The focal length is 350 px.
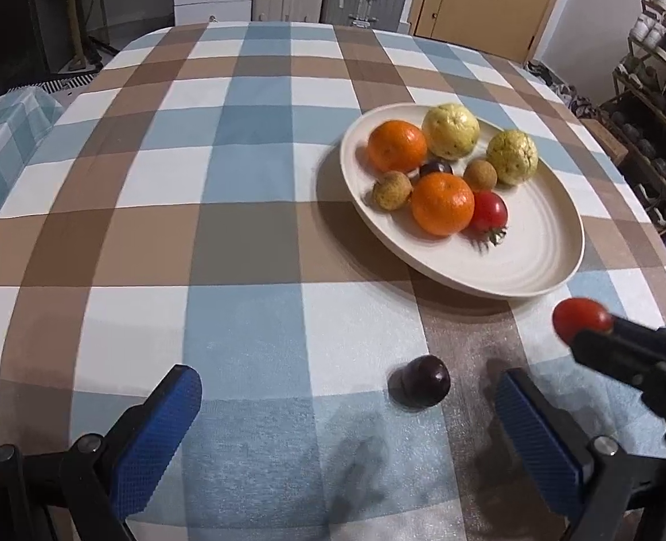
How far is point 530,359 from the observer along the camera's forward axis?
0.189 m

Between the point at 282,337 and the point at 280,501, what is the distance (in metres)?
0.084

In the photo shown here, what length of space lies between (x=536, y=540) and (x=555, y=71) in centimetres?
266.0

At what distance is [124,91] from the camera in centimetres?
30.2

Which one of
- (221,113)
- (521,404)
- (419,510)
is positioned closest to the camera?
(521,404)

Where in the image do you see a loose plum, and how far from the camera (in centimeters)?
(421, 377), 15.6 centimeters

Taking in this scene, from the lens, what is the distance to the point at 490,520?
134 mm

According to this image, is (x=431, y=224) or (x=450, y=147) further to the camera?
(x=450, y=147)

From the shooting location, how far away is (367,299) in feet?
0.658

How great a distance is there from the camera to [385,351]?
7.23 inches

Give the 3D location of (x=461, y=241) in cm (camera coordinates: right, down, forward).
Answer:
(8.8, -2.0, 23.0)

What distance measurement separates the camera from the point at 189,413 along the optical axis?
0.100 meters

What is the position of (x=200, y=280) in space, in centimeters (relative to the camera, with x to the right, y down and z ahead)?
(-7.6, 0.6, 19.2)

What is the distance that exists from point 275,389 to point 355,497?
0.216ft

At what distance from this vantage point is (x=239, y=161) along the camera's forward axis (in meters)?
0.252

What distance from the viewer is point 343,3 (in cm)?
119.9

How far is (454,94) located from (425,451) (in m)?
0.387

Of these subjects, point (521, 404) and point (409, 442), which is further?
point (409, 442)
